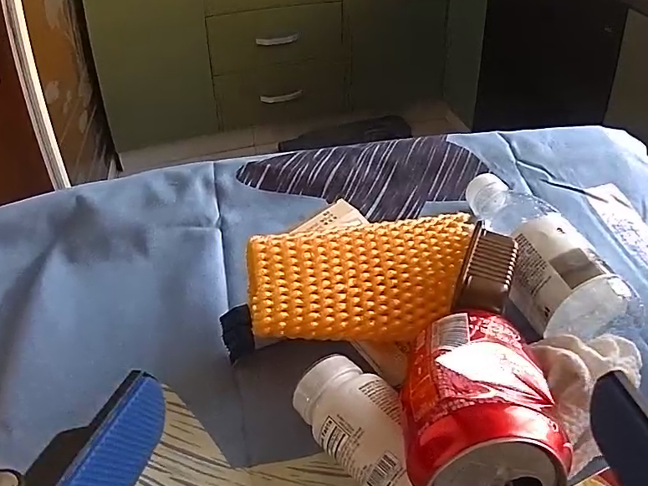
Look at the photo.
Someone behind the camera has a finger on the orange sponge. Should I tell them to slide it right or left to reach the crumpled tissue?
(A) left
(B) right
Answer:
B
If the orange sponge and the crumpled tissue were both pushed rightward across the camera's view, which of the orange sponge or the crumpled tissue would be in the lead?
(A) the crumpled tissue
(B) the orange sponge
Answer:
A
